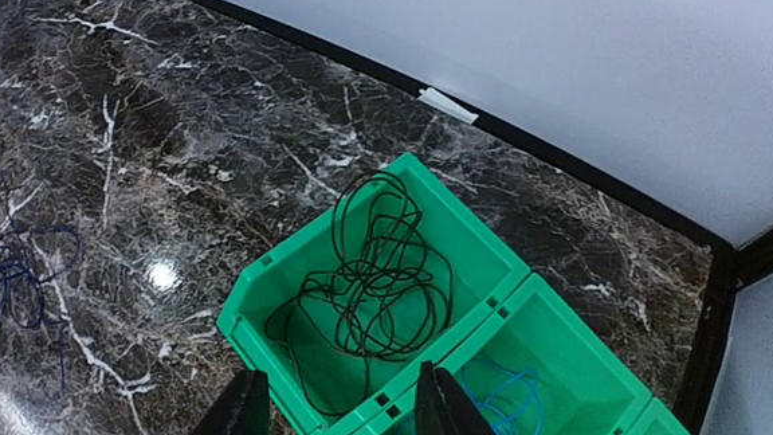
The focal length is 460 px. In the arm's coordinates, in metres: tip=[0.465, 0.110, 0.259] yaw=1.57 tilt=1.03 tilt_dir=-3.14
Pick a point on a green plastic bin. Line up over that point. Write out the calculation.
Green plastic bin: at (489, 270)
Spot straight below the gripper: (347, 414)
Gap right in the image ≈ 0.098 m
Gap up in the image ≈ 0.092 m
Image right, in the arm's axes = (cos(yaw), sin(yaw)) = (cos(1.57), sin(1.57)) = (0.001, 1.000)
Image up, in the arm's axes = (-sin(yaw), cos(yaw)) = (-1.000, 0.001)
Move = gap right × image right + gap up × image up = 0.098 × (0.001, 1.000) + 0.092 × (-1.000, 0.001) = (-0.092, 0.098) m
Goal = tip + move = (0.465, 0.110) + (-0.092, 0.098) = (0.373, 0.208) m
Distance to move = √((-0.092)² + 0.098²) = 0.134 m
Lined up to begin with (within 0.02 m)? 0.134 ≥ 0.02, so no
